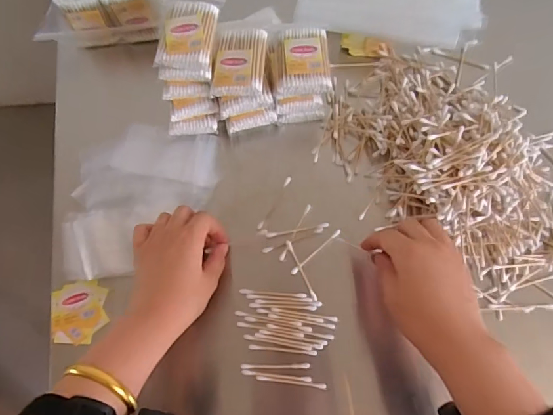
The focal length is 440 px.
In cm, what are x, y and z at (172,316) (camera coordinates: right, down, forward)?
(-9.3, 9.7, 38.8)

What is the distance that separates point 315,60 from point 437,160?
16.4cm

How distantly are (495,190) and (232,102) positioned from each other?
285 mm

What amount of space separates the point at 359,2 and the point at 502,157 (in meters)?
0.26

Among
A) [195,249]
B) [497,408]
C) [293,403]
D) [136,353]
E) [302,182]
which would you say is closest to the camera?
[497,408]

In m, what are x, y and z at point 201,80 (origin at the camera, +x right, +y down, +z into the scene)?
(-0.080, -0.135, 0.467)

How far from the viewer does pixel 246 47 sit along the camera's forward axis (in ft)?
1.52

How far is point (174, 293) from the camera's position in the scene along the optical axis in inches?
15.53

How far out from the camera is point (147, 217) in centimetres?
48.5

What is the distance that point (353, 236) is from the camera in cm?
48.6

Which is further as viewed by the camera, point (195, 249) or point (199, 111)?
point (199, 111)

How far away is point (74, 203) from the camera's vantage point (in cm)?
50.0

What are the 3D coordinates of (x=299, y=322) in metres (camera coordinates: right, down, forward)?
(0.024, 0.123, 0.466)

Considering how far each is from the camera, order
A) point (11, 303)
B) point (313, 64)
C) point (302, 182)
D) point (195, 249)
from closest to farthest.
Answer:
point (195, 249) → point (313, 64) → point (302, 182) → point (11, 303)

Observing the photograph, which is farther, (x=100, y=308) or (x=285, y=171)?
(x=285, y=171)

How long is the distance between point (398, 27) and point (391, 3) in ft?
0.13

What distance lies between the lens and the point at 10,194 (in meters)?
0.97

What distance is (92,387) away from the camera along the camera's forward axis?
0.32 meters

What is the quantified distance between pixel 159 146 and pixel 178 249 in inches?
6.66

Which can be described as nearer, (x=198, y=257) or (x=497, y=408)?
(x=497, y=408)

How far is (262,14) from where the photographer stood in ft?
1.74

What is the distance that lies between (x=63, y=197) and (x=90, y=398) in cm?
26.7

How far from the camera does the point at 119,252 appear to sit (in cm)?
47.2
